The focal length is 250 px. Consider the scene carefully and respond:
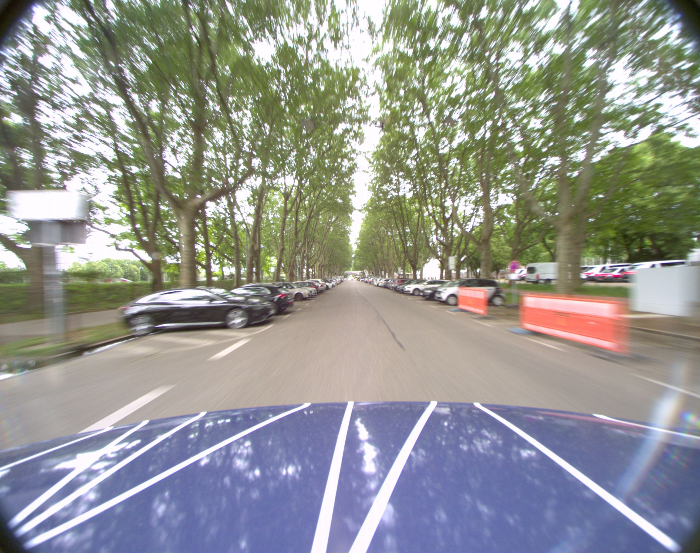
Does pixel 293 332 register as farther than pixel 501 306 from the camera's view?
No

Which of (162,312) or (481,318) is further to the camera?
(481,318)

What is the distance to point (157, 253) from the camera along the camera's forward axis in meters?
18.8

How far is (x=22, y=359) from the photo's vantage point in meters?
5.98

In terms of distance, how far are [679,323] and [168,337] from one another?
16927 mm

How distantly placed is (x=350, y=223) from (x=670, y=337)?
5297 centimetres

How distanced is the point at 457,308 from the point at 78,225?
14697mm

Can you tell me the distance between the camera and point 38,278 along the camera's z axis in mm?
11726

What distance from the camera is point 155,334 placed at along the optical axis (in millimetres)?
8565

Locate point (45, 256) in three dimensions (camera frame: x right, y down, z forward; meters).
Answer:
(-14.80, -1.10, 11.89)

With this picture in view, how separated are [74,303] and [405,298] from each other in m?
21.9

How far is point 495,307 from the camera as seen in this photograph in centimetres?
1344

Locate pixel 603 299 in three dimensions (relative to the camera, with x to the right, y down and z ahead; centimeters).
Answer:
(1537, 122, 1497)

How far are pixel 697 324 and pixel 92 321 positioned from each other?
22012 millimetres

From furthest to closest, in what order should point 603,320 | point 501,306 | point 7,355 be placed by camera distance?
point 501,306 > point 7,355 > point 603,320

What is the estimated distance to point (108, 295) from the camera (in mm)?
18620

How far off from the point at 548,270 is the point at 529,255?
41.1 metres

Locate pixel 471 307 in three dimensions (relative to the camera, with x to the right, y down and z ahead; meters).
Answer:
(4.89, 1.16, 10.04)

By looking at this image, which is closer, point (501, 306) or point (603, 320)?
point (603, 320)

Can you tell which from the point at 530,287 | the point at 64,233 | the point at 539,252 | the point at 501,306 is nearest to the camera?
the point at 64,233

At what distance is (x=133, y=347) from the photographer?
715cm

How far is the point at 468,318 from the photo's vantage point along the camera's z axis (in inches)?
385

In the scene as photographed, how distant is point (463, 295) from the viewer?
35.3 feet
